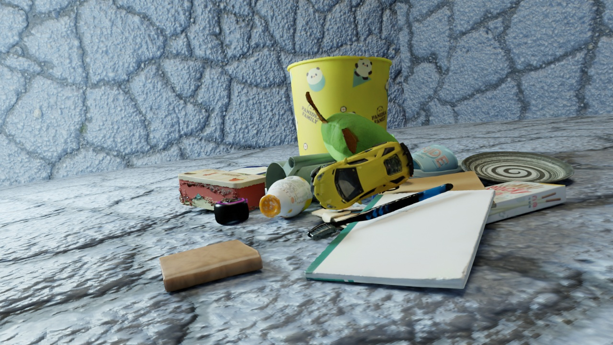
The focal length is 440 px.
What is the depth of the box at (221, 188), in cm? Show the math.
Endpoints: (179, 189), (264, 189)
Physical size ~ 16.3 cm
Size in the image = 264 - 179 = 85 px
Distance from the camera = focal length * physical size / size in the image = 440 * 16.3 / 85 = 84.4 cm
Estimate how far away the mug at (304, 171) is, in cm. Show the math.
Endpoints: (267, 167), (335, 160)
Physical size ~ 12.5 cm
Size in the image = sqrt((335 - 267)**2 + (167 - 160)**2) = 68 px
Distance from the camera = focal length * physical size / size in the image = 440 * 12.5 / 68 = 80.9 cm
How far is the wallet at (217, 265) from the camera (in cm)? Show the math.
Endpoints: (162, 275), (258, 252)
Physical size ~ 11.2 cm
Size in the image = sqrt((258 - 162)**2 + (275 - 252)**2) = 99 px
Distance from the camera = focal length * physical size / size in the image = 440 * 11.2 / 99 = 49.8 cm
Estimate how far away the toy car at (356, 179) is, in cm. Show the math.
Endpoints: (313, 195), (411, 156)
Physical size ~ 15.0 cm
Size in the image = sqrt((411 - 313)**2 + (195 - 156)**2) = 105 px
Distance from the camera = focal length * physical size / size in the image = 440 * 15.0 / 105 = 62.9 cm
